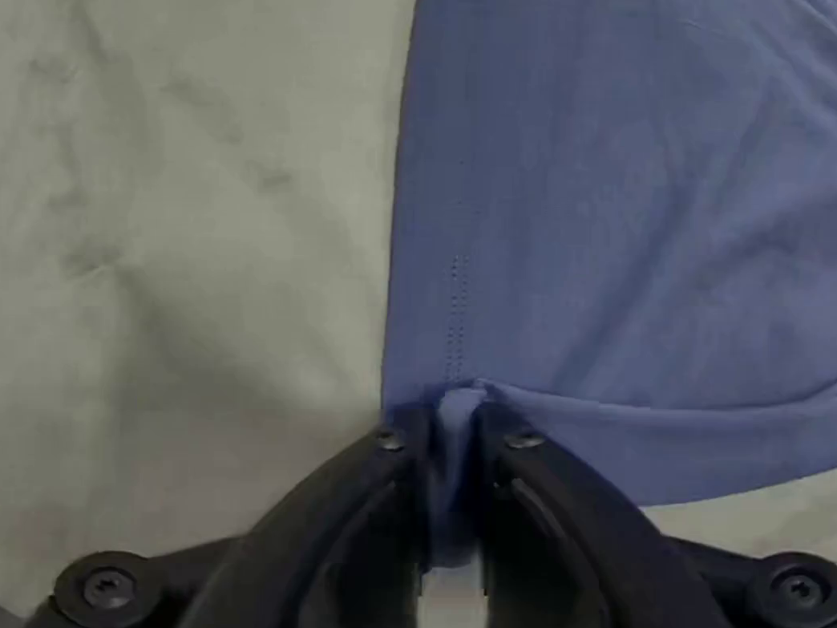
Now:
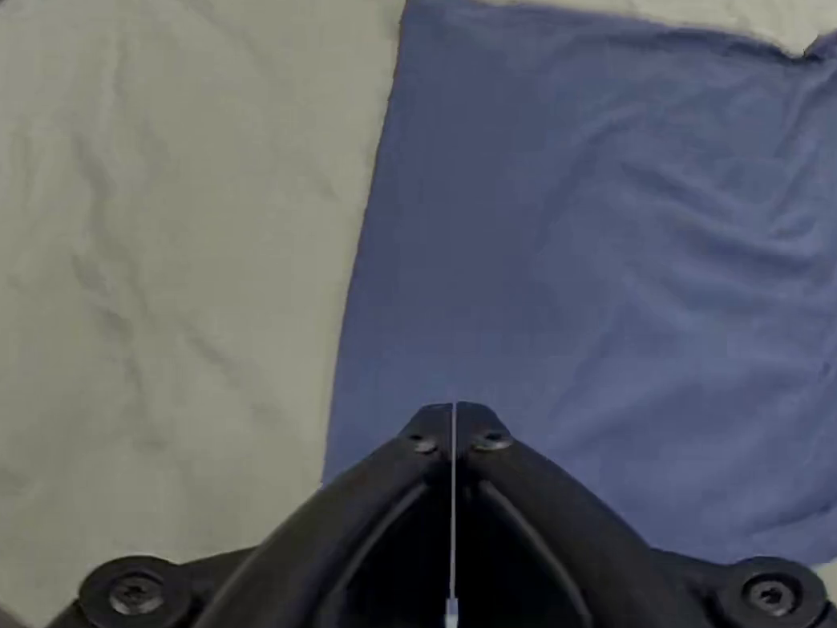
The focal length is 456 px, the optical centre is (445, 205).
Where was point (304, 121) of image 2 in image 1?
out of view
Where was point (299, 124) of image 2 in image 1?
out of view
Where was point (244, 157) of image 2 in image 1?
out of view
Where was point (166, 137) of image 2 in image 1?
out of view
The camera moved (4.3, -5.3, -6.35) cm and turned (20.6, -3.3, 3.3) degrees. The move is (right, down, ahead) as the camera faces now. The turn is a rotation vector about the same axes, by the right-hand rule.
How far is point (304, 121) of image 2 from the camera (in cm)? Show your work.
Same point in image 1: out of view, so can't triangulate
Depth ≈ 28.0 cm
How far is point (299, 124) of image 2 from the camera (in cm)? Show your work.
Same point in image 1: out of view, so can't triangulate
Depth ≈ 27.9 cm
